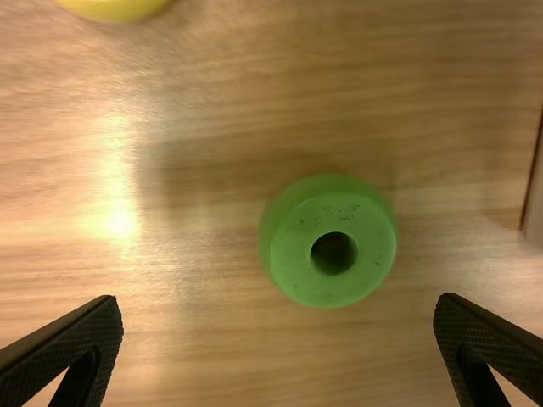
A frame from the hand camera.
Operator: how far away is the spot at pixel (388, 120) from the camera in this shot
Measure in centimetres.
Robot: About 12.8 centimetres from the camera.
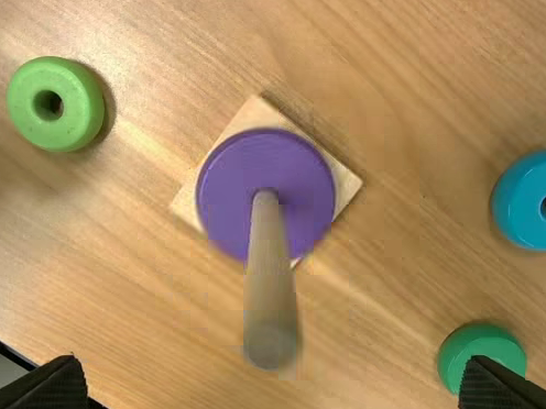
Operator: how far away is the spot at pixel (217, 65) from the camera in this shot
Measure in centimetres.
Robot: About 25.6 centimetres from the camera.
